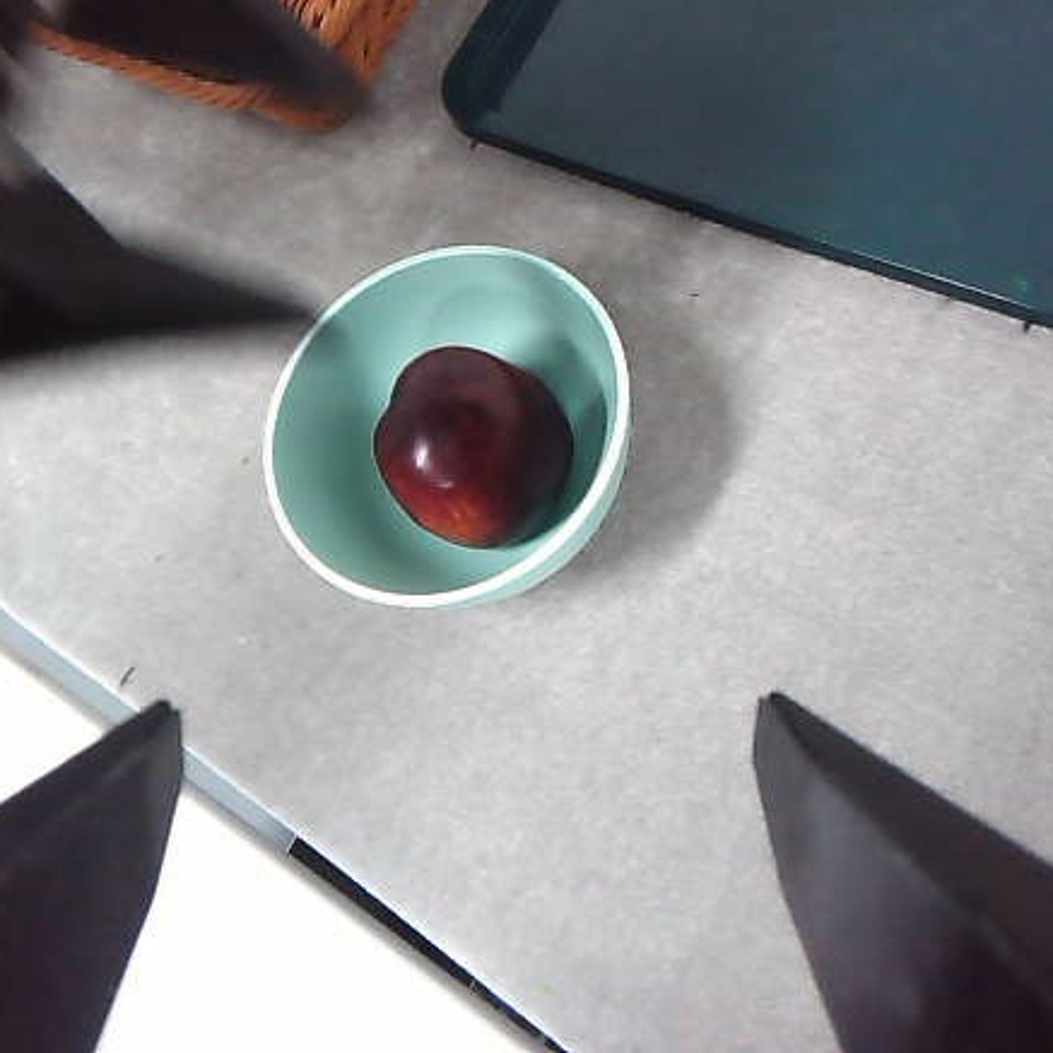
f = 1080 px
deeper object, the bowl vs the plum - The bowl
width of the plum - 0.06m
